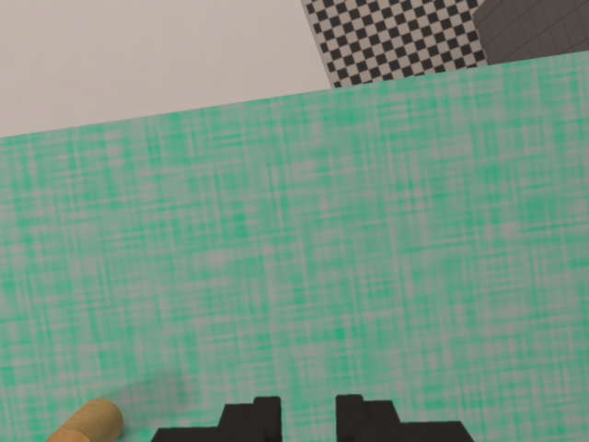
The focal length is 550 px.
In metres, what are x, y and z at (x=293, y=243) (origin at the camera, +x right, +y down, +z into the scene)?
(-0.001, 0.011, 0.269)

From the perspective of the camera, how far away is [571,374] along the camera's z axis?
268 millimetres

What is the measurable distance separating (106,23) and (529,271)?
0.238 meters

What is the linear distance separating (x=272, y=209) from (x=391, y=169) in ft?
0.199

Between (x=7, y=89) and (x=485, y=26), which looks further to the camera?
(x=485, y=26)

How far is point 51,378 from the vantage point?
0.910 feet

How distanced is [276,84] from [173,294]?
4.52 inches

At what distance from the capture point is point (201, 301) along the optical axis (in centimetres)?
27.2

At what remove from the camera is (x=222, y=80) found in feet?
0.875

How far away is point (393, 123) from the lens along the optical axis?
0.867 ft

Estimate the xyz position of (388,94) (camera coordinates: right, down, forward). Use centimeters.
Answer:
(4.5, -6.1, 26.3)

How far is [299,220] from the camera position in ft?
0.881

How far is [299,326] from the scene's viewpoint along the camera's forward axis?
0.890ft

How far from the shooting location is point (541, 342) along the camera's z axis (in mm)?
268

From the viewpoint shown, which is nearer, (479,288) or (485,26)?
(479,288)

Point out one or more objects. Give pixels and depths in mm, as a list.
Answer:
- cylinder [91,424]: 251 mm

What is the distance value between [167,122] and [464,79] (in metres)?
0.145
